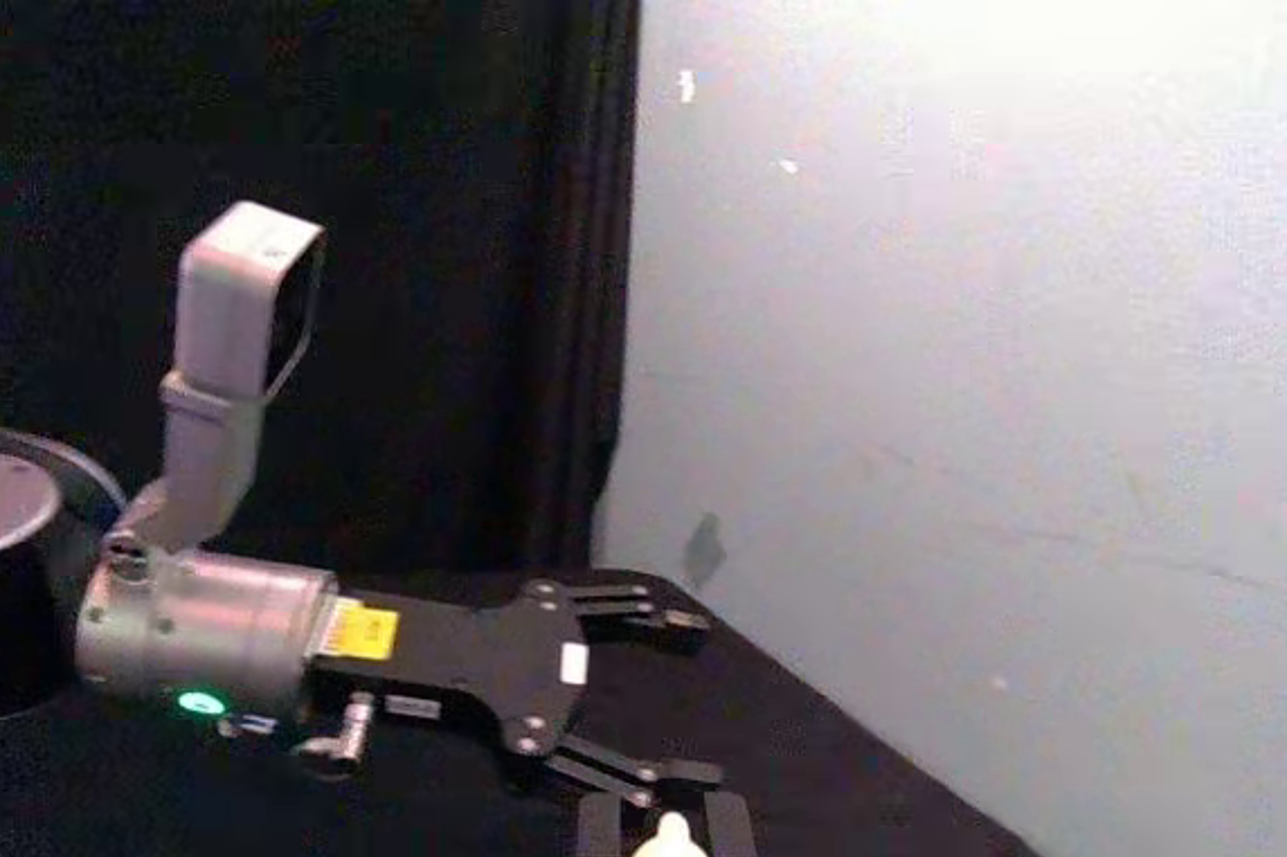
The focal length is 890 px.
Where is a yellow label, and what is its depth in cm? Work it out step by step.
Pixel: (363, 630)
Endpoints: (332, 625), (392, 643)
Size in pixels = √((392 − 332)² + (643 − 625)²) = 63 px
Actual size ≈ 2.3 cm
Distance from the camera = focal length × actual size ÷ size in pixels = 890 × 2.3 ÷ 63 = 32.5 cm
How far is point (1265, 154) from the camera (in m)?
0.371
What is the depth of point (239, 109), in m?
0.795
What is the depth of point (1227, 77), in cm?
38.5
